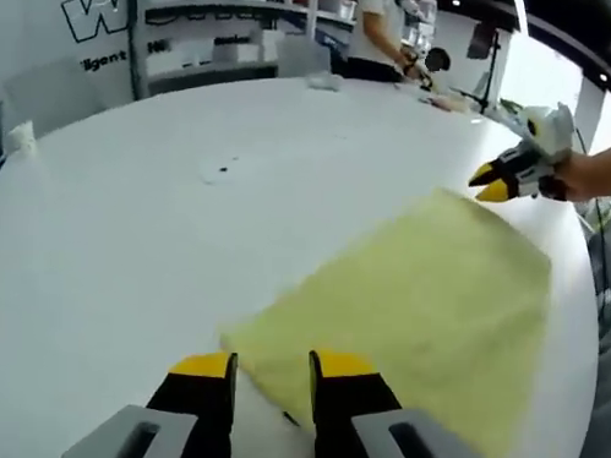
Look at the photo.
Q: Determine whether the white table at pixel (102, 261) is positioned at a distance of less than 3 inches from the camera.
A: no
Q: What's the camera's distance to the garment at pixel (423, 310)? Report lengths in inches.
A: 7.5 inches
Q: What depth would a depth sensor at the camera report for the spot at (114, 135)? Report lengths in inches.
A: 15.8 inches
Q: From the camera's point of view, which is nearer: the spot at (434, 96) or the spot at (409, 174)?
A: the spot at (409, 174)
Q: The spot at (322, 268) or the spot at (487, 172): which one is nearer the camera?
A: the spot at (322, 268)
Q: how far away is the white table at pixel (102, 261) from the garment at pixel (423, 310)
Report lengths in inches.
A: 11.1 inches
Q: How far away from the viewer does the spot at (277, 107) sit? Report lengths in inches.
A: 22.4 inches
